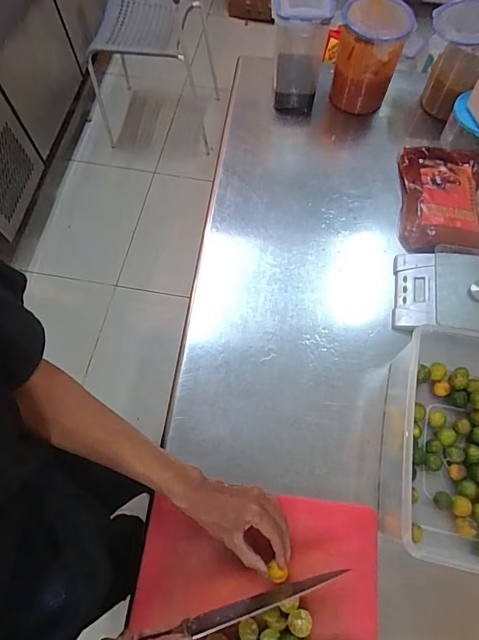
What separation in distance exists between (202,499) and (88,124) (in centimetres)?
185.7

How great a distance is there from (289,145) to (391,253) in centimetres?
32.2

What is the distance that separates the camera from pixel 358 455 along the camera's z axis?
578 mm

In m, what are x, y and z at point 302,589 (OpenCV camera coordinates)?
(0.073, 0.306, 0.444)

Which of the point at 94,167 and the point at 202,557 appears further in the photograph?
the point at 94,167

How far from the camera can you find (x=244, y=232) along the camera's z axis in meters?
0.740

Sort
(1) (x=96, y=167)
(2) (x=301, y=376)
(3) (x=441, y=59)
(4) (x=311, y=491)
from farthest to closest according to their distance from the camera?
(1) (x=96, y=167) → (3) (x=441, y=59) → (2) (x=301, y=376) → (4) (x=311, y=491)

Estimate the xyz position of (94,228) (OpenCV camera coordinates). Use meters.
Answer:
(-0.690, -0.440, 1.973)

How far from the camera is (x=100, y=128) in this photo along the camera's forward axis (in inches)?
72.66

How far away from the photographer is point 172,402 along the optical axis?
24.15 inches

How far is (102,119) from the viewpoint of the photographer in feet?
6.006

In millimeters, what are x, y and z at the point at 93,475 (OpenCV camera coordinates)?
(-174, 187, 488)

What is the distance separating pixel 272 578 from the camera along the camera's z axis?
1.562 feet

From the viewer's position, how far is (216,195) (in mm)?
776

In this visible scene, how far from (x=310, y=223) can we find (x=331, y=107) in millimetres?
290

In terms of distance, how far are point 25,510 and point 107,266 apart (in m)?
1.741

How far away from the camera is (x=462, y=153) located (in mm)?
770

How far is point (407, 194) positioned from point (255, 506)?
24.07 inches

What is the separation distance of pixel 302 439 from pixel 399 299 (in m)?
0.286

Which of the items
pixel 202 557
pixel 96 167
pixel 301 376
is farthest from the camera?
pixel 96 167

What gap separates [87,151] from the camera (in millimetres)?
1869

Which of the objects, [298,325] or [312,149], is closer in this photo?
[298,325]

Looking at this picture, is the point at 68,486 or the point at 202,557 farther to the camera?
the point at 202,557
